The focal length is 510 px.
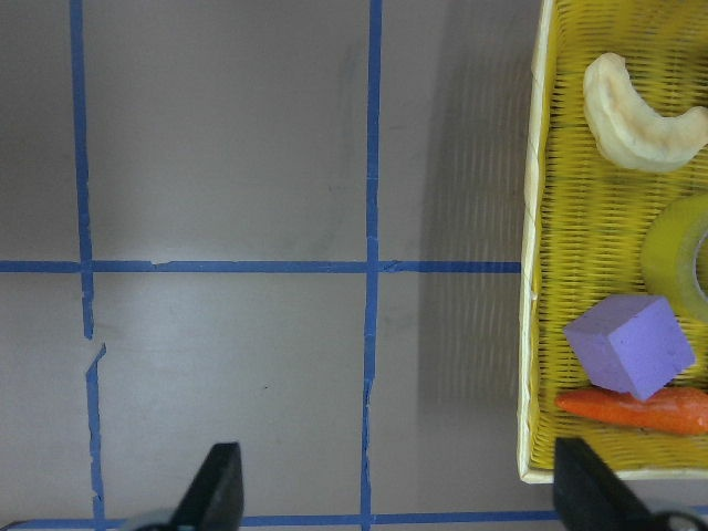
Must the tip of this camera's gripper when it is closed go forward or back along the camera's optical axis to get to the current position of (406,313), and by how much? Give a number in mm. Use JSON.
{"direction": "forward", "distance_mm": 295}

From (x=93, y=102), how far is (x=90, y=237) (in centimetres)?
11.1

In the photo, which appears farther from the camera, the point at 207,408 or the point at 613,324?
the point at 207,408

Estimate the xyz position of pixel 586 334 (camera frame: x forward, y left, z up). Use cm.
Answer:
(41.3, -18.5, -5.6)

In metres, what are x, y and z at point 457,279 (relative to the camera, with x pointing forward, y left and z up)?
(0.454, -0.089, -0.012)

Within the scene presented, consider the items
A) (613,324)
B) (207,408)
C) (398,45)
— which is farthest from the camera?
(207,408)

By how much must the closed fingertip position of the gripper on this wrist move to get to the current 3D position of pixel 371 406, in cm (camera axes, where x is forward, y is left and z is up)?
(30.3, -0.2, -6.9)

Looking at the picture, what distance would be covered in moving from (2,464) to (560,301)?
514 millimetres

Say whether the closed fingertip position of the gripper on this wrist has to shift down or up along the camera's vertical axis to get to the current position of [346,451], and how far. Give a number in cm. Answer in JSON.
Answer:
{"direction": "down", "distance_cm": 11.2}

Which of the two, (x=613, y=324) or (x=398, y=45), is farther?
(x=398, y=45)

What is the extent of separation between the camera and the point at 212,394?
0.456 m

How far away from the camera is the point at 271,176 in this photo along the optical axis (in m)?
0.435

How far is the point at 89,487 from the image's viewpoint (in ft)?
1.511

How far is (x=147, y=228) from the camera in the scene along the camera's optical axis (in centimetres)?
43.5

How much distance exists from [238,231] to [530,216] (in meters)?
0.237

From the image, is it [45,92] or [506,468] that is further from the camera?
[506,468]

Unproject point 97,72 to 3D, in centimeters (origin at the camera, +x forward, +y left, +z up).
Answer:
(41.8, 21.0, 15.7)

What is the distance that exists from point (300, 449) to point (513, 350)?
0.213 m

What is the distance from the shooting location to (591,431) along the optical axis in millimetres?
450

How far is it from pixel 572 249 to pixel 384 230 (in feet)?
0.540

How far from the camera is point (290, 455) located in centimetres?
46.5

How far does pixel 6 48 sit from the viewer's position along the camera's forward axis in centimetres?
41.2

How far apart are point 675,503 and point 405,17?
518 mm

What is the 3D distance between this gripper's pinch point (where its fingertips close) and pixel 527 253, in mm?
257

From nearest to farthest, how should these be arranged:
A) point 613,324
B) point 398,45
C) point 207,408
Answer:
point 613,324, point 398,45, point 207,408

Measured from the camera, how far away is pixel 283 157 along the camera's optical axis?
434mm

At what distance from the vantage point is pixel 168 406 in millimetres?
456
